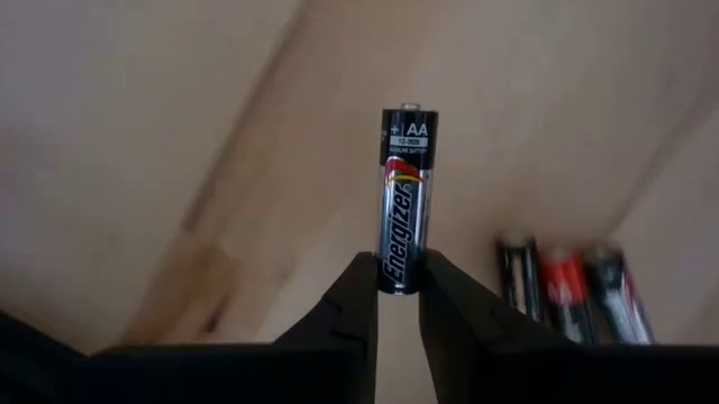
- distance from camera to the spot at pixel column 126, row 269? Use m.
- Approx. 0.146 m
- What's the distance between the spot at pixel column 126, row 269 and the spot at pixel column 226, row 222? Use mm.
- Approx. 46 mm
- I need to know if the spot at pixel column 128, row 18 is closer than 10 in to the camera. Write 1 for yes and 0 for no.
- 1
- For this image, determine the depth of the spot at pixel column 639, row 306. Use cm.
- Approx. 13.6 cm
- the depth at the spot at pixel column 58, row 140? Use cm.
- Approx. 13.7 cm
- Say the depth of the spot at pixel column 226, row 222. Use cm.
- Approx. 14.3 cm
